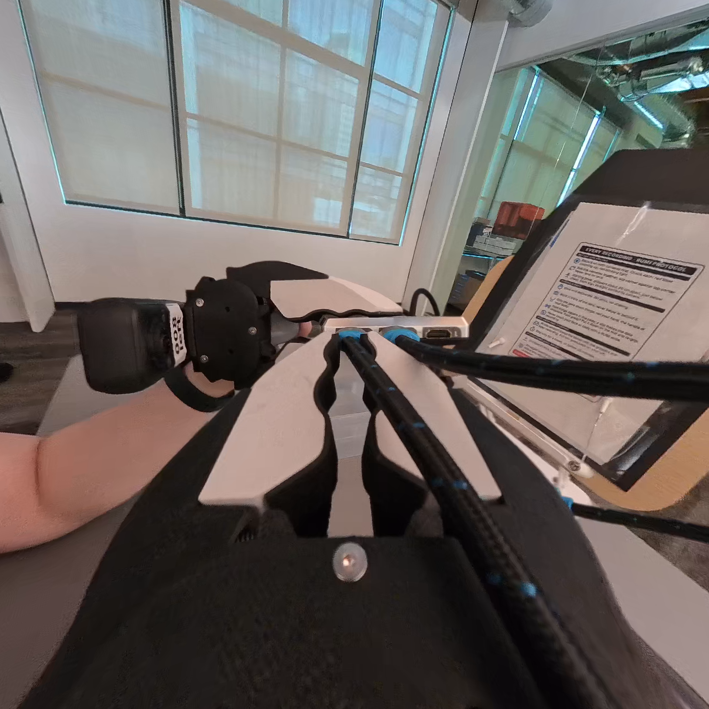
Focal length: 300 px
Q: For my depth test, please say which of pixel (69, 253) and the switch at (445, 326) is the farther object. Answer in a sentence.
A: Seen from the camera, of pixel (69, 253) and the switch at (445, 326) the further one is pixel (69, 253).
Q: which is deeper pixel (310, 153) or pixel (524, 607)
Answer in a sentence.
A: In terms of distance to the camera, between pixel (310, 153) and pixel (524, 607) the larger belongs to pixel (310, 153).
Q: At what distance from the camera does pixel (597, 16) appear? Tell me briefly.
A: Pixel (597, 16) lies at roughly 2.09 meters from the camera.
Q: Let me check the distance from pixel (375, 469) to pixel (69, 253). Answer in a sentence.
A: The real-world distance between pixel (375, 469) and pixel (69, 253) is approximately 3.00 meters.
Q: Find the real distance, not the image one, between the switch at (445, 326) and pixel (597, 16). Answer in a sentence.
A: The Euclidean distance from the switch at (445, 326) to pixel (597, 16) measures 3.47 meters.
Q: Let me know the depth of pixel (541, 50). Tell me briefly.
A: The distance from the camera to pixel (541, 50) is 2.41 meters.
